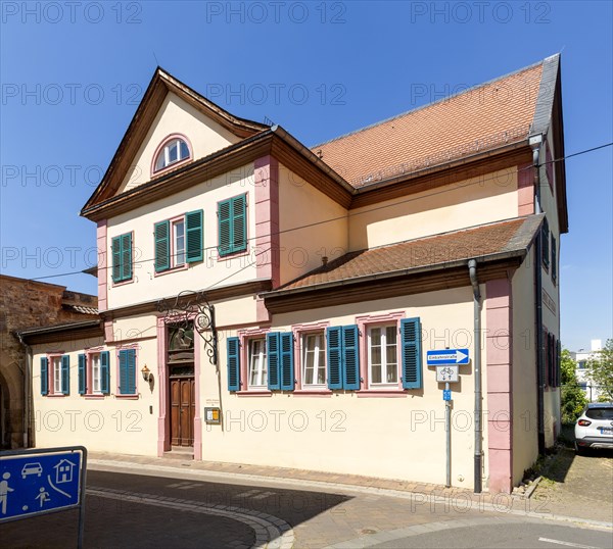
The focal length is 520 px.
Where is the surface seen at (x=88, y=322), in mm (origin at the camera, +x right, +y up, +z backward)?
(-6819, -1517, -16391)

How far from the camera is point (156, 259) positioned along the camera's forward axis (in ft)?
47.6

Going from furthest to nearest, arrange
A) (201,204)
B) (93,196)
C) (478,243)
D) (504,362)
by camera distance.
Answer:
(93,196) → (201,204) → (478,243) → (504,362)

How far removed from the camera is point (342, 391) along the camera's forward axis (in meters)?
10.7

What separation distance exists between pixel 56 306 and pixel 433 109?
1596 cm

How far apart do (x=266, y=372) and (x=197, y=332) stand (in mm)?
2350

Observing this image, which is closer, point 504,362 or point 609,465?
point 504,362

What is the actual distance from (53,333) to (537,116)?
53.0ft

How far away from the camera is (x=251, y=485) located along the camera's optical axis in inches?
393

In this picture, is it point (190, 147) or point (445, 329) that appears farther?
point (190, 147)

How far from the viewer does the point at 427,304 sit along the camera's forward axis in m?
9.80

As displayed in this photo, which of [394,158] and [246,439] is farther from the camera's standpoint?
[394,158]

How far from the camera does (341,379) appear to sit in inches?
420

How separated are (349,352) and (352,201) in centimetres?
560

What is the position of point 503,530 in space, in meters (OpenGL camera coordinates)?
(2.55, -3.31, -6.79)

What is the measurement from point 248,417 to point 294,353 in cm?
204

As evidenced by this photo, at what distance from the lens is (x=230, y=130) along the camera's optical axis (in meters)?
13.4

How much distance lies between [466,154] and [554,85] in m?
3.55

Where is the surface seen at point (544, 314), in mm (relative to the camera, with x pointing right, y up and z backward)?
(5841, -992, -12891)

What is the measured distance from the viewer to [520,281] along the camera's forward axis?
10039mm

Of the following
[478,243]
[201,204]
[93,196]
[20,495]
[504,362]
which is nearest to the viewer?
[20,495]

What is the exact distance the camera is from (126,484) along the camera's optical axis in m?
10.5

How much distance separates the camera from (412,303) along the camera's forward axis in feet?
32.8
